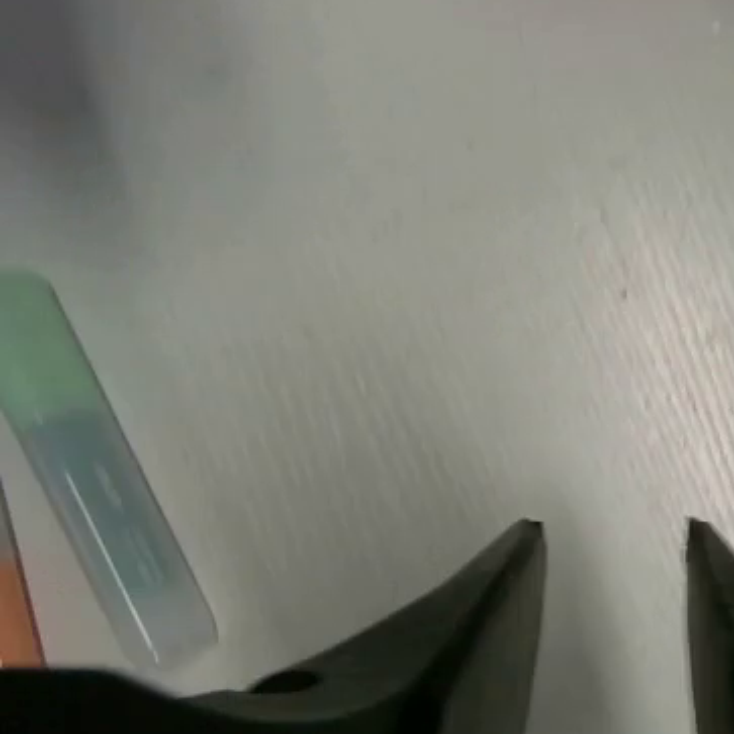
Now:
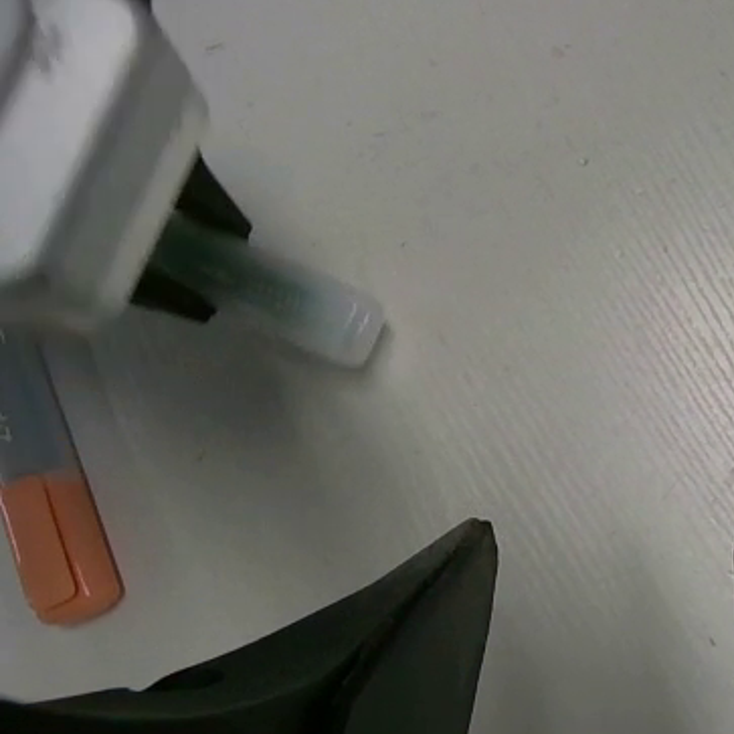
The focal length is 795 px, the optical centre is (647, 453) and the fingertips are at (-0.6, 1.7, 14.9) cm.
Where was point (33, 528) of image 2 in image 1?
out of view
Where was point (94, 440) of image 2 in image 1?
[26, 508]
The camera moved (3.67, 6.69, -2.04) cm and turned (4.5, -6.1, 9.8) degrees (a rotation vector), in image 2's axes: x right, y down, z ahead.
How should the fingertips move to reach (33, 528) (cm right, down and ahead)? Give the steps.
In image 1: out of view, so can't triangulate
Depth by eye ≈ 23.9 cm
Right of the camera ≈ -18.8 cm
Down from the camera ≈ 2.3 cm
Offset = (right, down, depth) - fingertips = (-18.8, 2.3, 23.9) - (-0.6, 1.7, 14.9) = (-18.2, 0.6, 9.0) cm
If I closed now, would that point be between the fingertips? no
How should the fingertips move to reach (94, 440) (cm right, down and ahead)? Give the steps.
In image 1: (26, 508)
Lens distortion: small
With the camera's turn undone = (26, 508) rotated by (-4.5, 6.1, -9.8) degrees = (167, 657)
Disparity in y = 657 - 440 = 217 px
Pixels from centre = 657 - 453 = 204 px
Depth = (focal length * move down - pixels from centre * move ahead) / disparity = (795 * 6.69 - 204 * (-2.04)) / 217 = (5318.55 - (-416.16)) / 217 = 5734.71 / 217 = 26.4 cm
Right of the camera ≈ -18.6 cm
Down from the camera ≈ -0.4 cm
Offset = (right, down, depth) - fingertips = (-18.6, -0.4, 26.4) - (-0.6, 1.7, 14.9) = (-18.0, -2.1, 11.5) cm
If I closed now, would that point be between the fingertips? no
